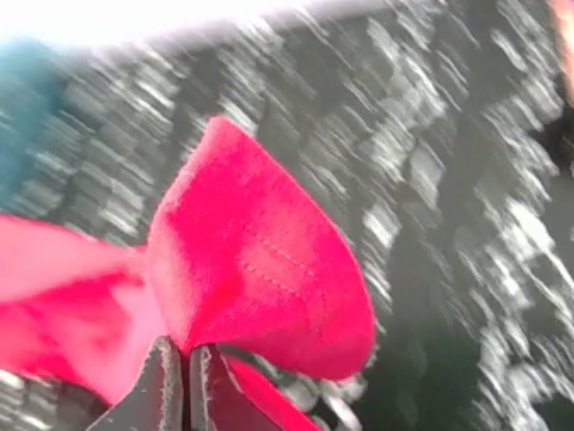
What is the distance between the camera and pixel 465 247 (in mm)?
611

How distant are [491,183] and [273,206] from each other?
52.9cm

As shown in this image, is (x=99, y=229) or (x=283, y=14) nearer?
(x=99, y=229)

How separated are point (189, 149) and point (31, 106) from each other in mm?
371

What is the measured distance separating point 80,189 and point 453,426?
22.41 inches

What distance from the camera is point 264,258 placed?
0.146m

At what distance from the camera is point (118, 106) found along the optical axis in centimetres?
95.2

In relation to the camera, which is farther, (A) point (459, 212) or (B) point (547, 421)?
(A) point (459, 212)

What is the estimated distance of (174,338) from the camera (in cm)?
13.4

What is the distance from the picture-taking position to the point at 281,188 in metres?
0.151

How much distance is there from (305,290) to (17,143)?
0.954m

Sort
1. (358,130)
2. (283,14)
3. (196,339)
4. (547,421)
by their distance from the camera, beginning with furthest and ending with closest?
1. (283,14)
2. (358,130)
3. (547,421)
4. (196,339)

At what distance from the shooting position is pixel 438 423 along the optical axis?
0.523 m

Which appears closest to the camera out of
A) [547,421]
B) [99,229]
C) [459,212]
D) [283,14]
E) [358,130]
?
[547,421]

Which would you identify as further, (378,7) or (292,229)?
(378,7)

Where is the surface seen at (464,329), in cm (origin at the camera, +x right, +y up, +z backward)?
(14.3, -9.4, -56.4)

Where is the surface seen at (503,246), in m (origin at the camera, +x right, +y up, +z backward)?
(0.183, -0.027, -0.599)

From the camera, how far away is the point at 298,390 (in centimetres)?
58.1

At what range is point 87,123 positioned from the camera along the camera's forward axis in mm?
957

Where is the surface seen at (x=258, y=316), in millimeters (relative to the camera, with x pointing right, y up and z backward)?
(-6, -22, -143)

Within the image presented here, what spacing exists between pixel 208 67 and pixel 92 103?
19.4 centimetres

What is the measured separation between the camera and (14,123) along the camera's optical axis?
1039 millimetres

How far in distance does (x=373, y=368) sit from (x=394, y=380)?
2.1cm
